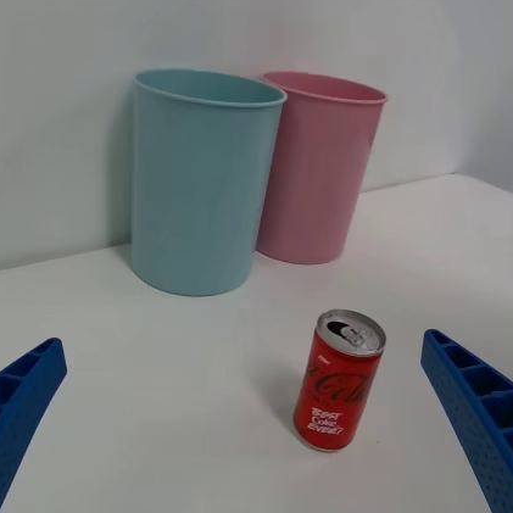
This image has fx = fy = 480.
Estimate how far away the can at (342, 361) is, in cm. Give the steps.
True span ≈ 11.4 cm
Edge pixels: (317, 450), (357, 312)
Span in the image = √((357 − 317)² + (450 − 312)²) = 144 px
Depth = focal length × true span / span in the image = 480 × 11.4 / 144 = 38.0 cm
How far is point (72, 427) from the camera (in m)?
0.368
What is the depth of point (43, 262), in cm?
56.1
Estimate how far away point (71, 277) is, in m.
0.541
